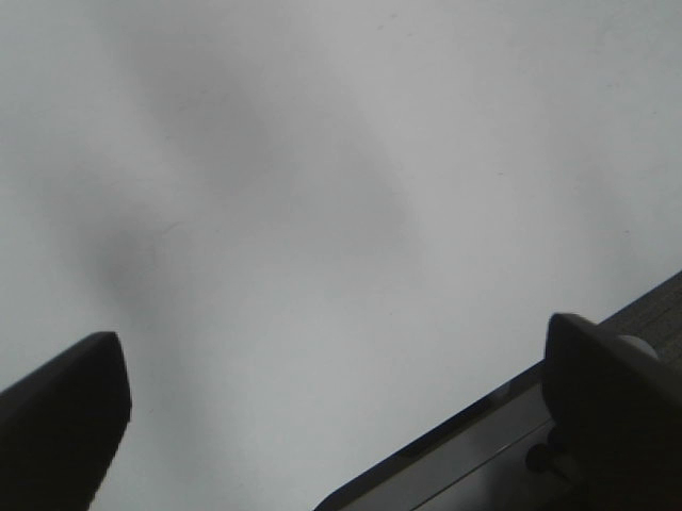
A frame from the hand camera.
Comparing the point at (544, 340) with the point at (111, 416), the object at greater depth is the point at (544, 340).
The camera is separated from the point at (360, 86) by 11.4 inches.
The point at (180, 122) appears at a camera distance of 10.4 inches.
